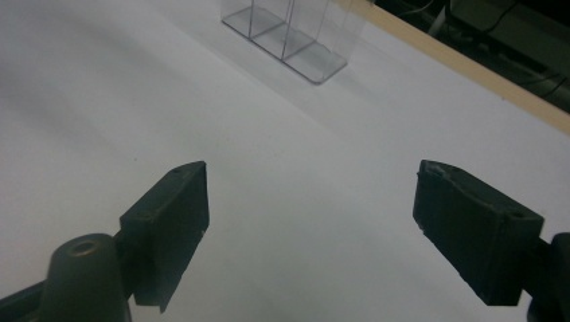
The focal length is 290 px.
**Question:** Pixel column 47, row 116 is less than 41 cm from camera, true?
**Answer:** Yes.

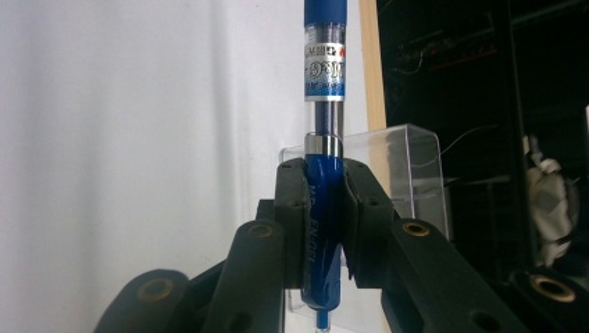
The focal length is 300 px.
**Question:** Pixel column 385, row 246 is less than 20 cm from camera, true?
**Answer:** Yes.

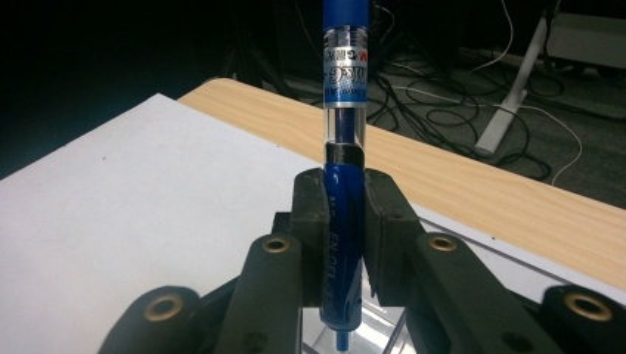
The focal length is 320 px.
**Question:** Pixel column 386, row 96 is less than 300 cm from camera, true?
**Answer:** Yes.

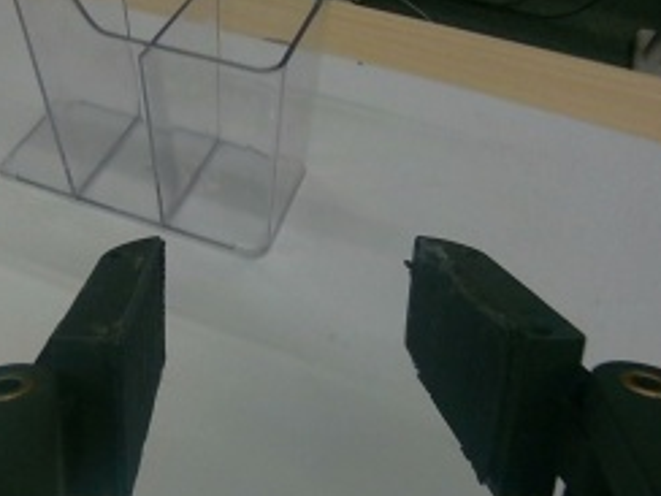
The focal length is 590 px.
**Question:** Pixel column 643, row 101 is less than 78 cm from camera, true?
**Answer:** Yes.

